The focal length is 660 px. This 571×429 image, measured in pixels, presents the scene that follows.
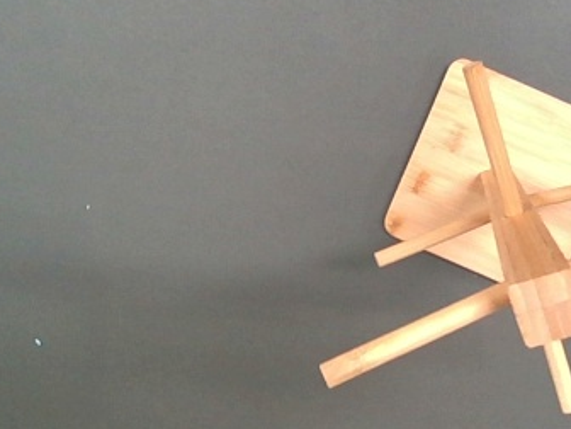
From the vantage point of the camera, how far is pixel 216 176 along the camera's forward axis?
612mm

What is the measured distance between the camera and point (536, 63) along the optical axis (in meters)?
0.53

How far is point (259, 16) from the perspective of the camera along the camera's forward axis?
578mm

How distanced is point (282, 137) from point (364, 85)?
8.5cm

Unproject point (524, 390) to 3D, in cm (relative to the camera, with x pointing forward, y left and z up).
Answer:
(57.2, -21.8, -16.1)

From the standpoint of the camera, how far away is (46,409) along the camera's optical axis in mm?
699

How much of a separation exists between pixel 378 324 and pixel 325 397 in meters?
0.09

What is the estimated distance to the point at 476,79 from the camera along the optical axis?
0.30m

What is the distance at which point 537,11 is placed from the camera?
1.703 feet

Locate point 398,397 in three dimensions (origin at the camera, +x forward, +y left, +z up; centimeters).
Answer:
(60.4, -10.6, -17.2)

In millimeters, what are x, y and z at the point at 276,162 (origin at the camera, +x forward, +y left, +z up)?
(596, 7, 46)

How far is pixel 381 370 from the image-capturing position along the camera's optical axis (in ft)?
1.98

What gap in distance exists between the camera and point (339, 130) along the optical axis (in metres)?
0.58

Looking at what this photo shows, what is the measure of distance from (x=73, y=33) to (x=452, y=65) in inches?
13.24

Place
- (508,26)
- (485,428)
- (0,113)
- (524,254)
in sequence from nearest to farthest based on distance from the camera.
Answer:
(524,254)
(508,26)
(485,428)
(0,113)

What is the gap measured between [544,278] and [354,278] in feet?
1.23

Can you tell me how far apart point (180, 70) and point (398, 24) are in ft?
0.64

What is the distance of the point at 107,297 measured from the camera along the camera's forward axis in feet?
2.17

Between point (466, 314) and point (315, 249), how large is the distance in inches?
13.69

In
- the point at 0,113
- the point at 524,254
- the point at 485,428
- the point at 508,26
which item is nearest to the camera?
the point at 524,254

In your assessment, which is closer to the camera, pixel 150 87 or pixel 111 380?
pixel 150 87

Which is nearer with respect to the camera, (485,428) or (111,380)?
(485,428)

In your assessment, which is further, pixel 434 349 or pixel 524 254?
pixel 434 349
